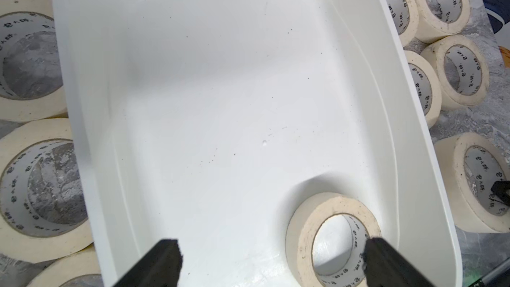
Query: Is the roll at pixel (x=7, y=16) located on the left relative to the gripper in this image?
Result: Yes
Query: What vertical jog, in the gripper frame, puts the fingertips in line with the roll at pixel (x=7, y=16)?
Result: Move the gripper 6.3 cm up.
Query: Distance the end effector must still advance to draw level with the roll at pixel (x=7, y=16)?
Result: 18.1 cm or so.
